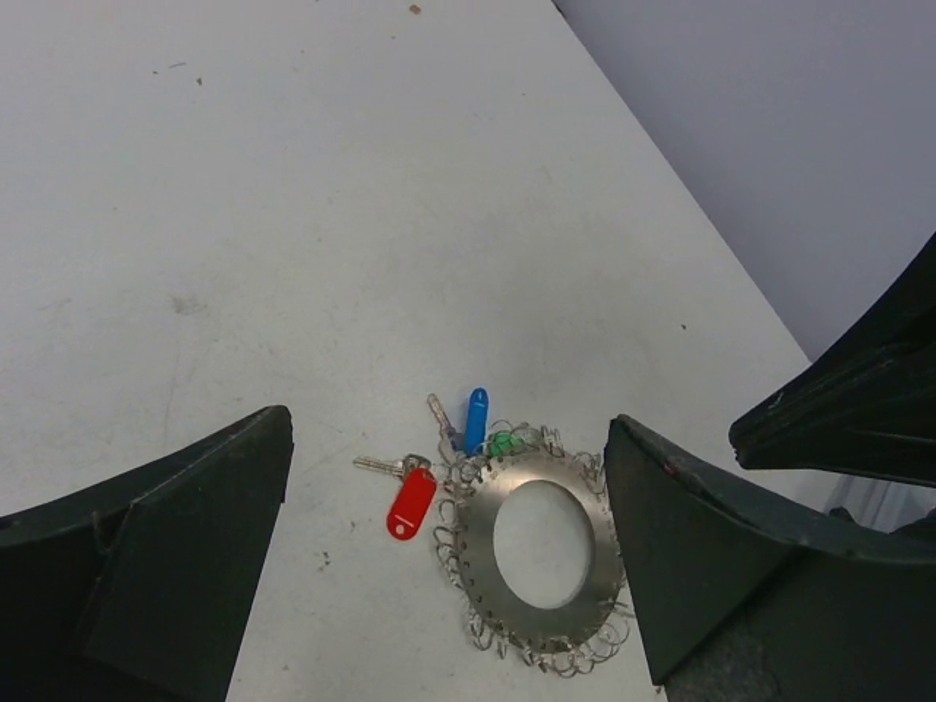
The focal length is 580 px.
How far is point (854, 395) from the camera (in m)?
0.20
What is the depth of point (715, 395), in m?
0.58
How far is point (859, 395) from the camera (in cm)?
20.2
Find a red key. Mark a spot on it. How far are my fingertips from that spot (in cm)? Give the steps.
Where the fingertips would meet: pixel (445, 423), depth ≈ 14.9 cm
Red key: pixel (411, 505), depth ≈ 36.5 cm
Forward = object depth − fingertip depth = 36.5 − 14.9 = 21.6 cm
Right of the fingertips ≈ -2.9 cm
Down from the fingertips ≈ 7.6 cm
Total distance = √(forward² + right² + down²) = √(21.6² + (-2.9)² + 7.6²) = 23.1 cm
